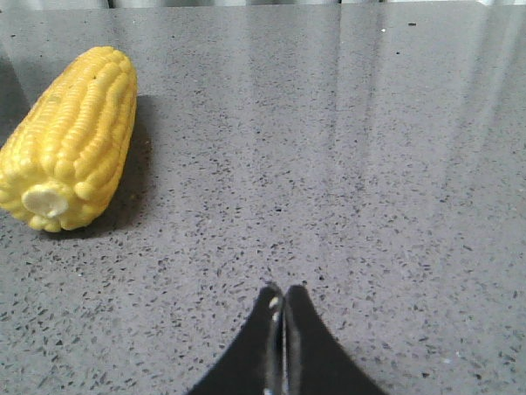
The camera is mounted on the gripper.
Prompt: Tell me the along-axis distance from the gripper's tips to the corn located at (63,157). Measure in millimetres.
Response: Around 77 millimetres to go.

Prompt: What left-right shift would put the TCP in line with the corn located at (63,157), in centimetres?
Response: It comes to 9.1 centimetres to the left.

